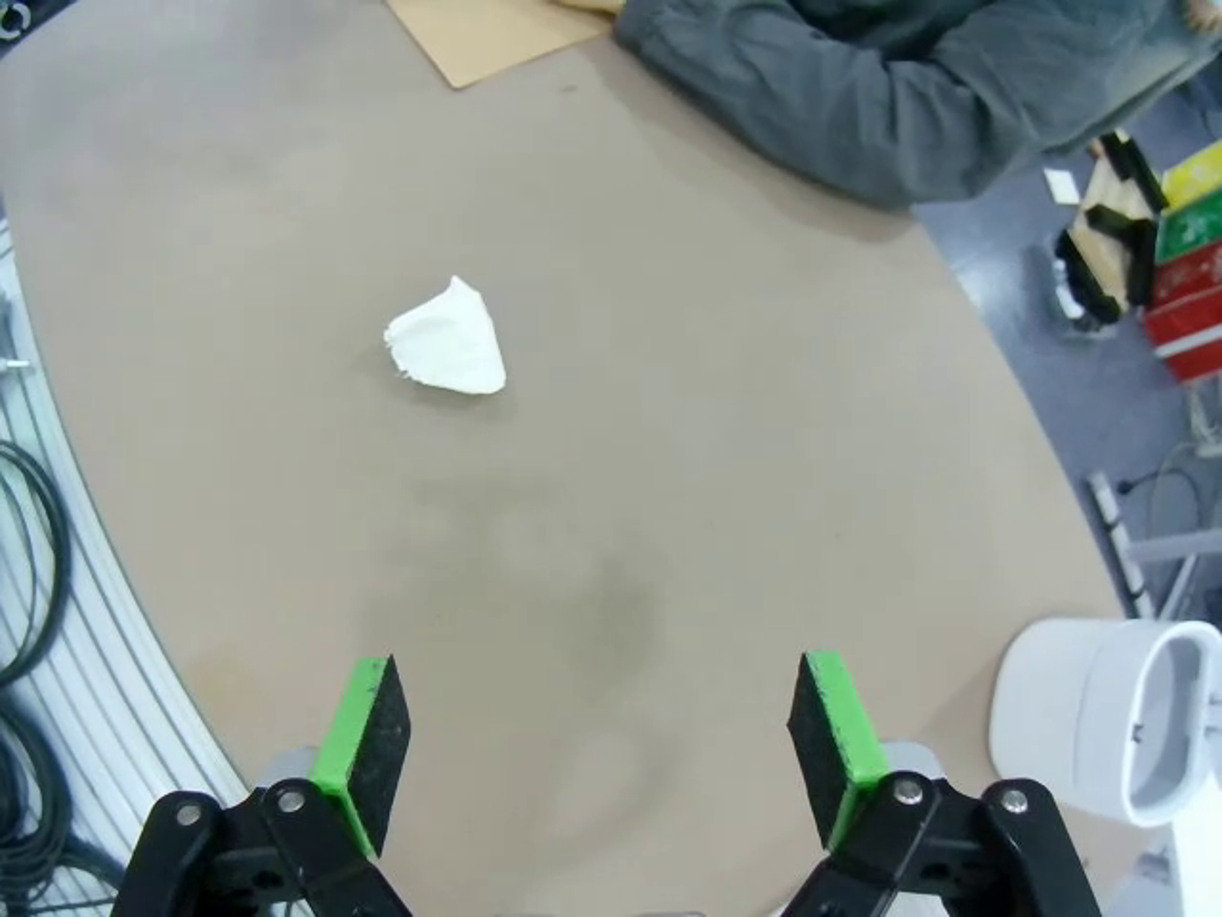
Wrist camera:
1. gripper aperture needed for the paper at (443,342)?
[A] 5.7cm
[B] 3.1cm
A
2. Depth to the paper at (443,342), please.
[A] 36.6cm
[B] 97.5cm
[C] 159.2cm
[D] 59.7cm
A
